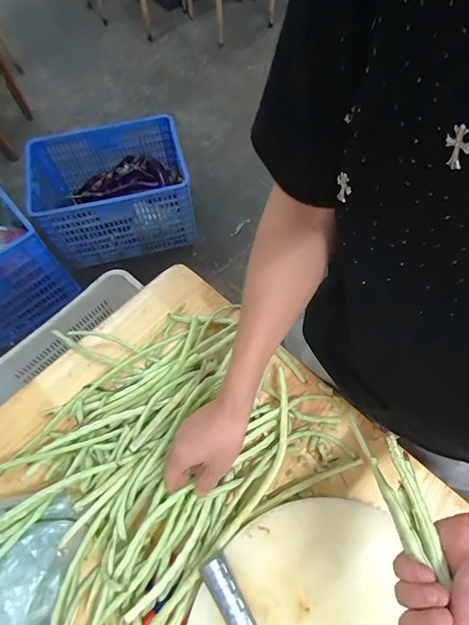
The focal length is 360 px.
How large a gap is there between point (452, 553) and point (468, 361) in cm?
16.2

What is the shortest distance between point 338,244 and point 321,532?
14.71 inches

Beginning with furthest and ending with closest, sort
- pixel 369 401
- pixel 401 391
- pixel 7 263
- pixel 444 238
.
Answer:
pixel 7 263
pixel 369 401
pixel 401 391
pixel 444 238

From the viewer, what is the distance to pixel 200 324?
0.638m

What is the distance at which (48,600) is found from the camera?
1.482ft

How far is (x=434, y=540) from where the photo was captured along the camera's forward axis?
31.7 cm

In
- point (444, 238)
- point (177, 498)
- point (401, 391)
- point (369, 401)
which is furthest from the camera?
point (177, 498)

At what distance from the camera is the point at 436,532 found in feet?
1.054

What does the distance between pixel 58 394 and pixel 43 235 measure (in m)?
0.994

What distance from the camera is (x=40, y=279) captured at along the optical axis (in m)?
1.364

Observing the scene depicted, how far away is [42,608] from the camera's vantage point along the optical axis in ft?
1.466

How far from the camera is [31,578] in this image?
437 mm

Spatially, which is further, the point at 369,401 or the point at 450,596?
the point at 369,401

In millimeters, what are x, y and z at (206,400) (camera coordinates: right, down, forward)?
(-42, 132, 543)

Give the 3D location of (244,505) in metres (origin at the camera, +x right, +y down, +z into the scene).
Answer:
(0.014, 0.268, 0.501)

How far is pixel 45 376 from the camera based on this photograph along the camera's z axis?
0.615 meters

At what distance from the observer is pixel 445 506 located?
0.510 meters

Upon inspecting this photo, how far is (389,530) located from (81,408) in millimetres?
468

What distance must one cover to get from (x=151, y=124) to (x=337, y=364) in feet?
4.873

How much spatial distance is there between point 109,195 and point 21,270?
583mm

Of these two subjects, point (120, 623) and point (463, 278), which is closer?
point (463, 278)

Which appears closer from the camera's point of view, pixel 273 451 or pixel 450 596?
pixel 450 596

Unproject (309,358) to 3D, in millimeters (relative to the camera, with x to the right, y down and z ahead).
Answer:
(126, 77, 611)
